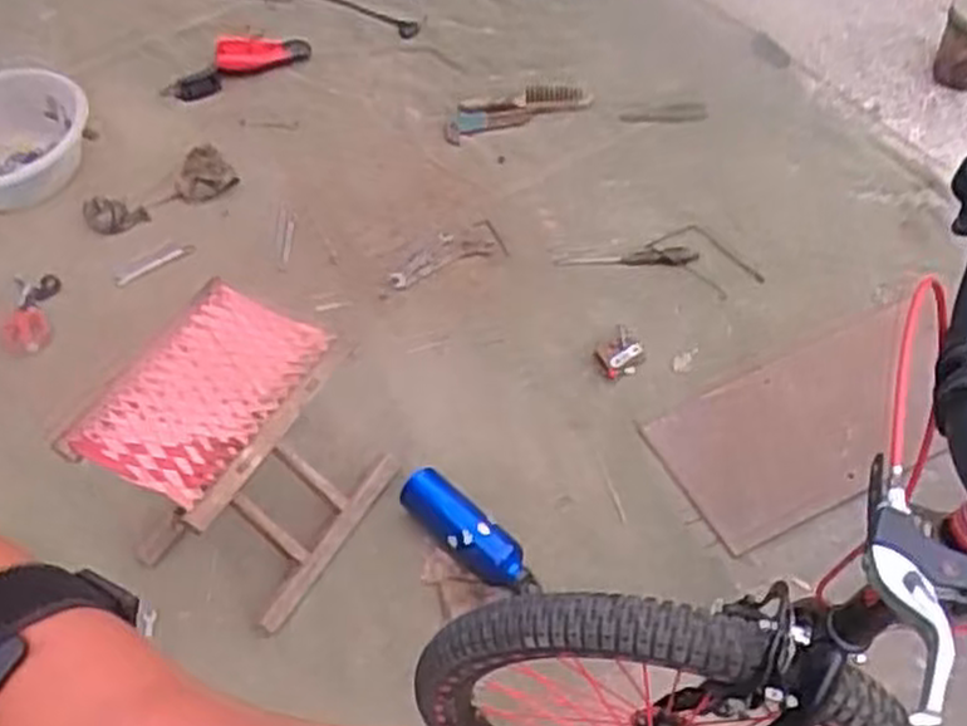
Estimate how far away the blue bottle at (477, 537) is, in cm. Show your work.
Endpoints: (405, 479), (530, 588)
Physical span ≈ 23.4 cm
Apparent span = √((530 - 405)² + (588 - 479)²) = 166 px
Focal length ≈ 990 px
Depth = focal length · physical span / apparent span = 990 · 23.4 / 166 = 139.6 cm
